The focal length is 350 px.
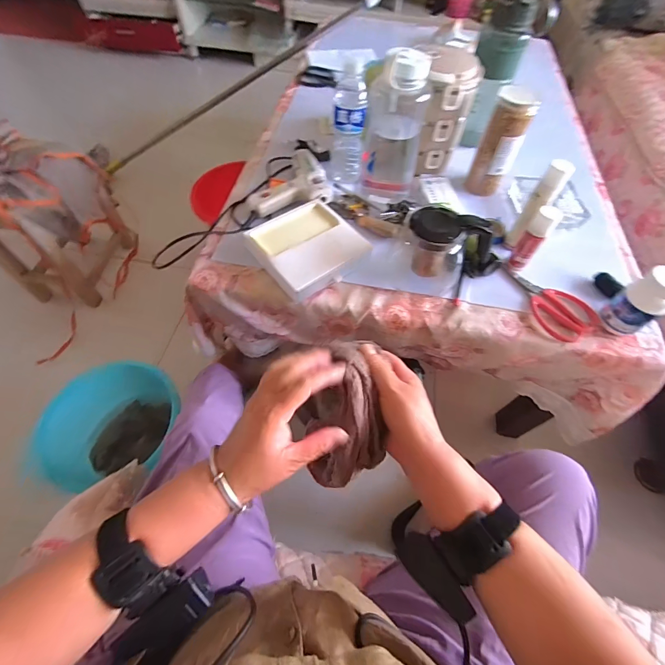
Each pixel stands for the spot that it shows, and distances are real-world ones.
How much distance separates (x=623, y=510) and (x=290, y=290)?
110.0 centimetres

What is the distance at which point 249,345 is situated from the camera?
71.7cm

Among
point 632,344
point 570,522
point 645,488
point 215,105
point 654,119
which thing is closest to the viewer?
point 570,522

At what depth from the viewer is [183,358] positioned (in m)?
1.080

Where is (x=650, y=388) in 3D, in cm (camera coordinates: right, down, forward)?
(53.1, 9.3, 58.1)

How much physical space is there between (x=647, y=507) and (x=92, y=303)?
1669 mm

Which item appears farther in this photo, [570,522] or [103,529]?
[570,522]

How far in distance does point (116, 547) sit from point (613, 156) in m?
1.567

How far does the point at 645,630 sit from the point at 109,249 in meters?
1.464

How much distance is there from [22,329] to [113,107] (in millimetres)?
1147

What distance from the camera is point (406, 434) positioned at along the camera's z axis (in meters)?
0.329

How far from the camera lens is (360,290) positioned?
59.5 centimetres

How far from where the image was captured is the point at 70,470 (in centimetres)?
72.1

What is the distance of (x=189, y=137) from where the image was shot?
1345 millimetres

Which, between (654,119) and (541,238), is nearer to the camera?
(541,238)

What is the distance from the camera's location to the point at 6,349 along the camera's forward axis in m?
1.271

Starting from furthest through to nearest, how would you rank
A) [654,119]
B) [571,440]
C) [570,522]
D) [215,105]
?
[215,105], [654,119], [571,440], [570,522]

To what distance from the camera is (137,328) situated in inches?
48.47

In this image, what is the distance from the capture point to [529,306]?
1.917 feet

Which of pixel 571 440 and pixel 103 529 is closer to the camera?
pixel 103 529

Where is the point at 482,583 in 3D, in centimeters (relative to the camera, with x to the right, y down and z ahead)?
(12.3, 20.6, 28.5)

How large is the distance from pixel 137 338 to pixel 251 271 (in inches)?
33.46

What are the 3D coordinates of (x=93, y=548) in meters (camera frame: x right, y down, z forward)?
(-0.177, 0.160, 0.258)
